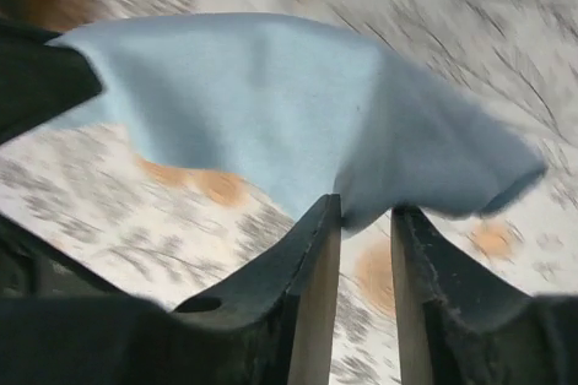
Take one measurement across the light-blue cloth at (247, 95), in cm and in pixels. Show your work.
True size: about 12.2 cm
Edge pixels: (73, 29), (516, 198)
Apparent size = sqrt((516 - 73)^2 + (198 - 29)^2) = 474 px
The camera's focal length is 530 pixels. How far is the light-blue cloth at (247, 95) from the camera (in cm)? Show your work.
Distance from the camera = focal length * true size / apparent size = 530 * 12.2 / 474 = 13.6 cm
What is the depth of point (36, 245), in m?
0.374
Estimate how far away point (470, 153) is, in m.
0.136
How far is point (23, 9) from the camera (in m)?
0.274
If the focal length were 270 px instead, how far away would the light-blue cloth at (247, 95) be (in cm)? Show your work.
Distance from the camera = focal length * true size / apparent size = 270 * 12.2 / 474 = 6.9 cm
